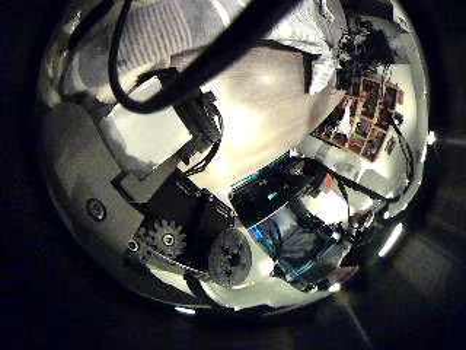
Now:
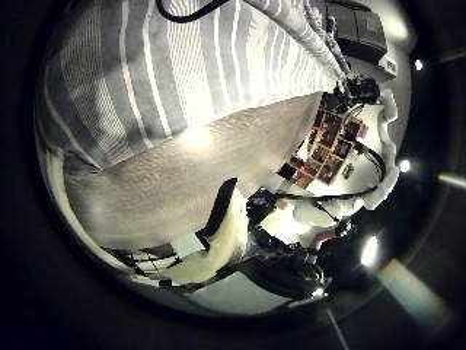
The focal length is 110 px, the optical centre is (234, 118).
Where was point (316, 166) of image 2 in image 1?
[360, 143]
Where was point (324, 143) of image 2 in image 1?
[365, 115]
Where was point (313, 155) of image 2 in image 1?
[357, 129]
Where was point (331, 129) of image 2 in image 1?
[370, 97]
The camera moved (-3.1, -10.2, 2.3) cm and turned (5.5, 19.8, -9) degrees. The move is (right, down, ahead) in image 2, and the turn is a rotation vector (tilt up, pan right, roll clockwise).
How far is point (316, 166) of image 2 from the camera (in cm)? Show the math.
Same point in image 1: (360, 143)
Lens distortion: too large to triangulate
Depth by eye: about 208.0 cm
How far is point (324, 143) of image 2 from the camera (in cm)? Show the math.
Same point in image 1: (365, 115)
Lens distortion: too large to triangulate
Depth by eye: about 183.9 cm
